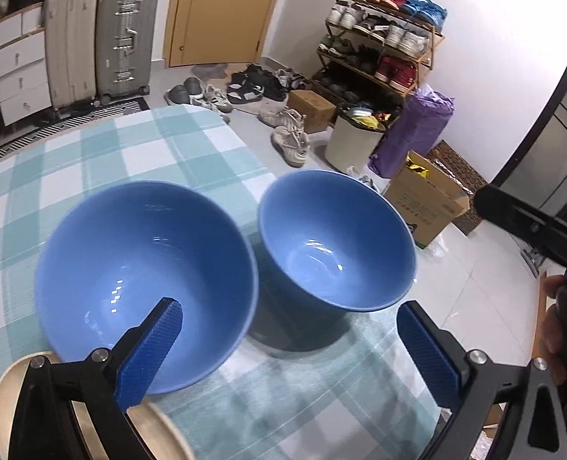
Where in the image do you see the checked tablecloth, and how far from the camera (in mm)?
(135, 151), 411 mm
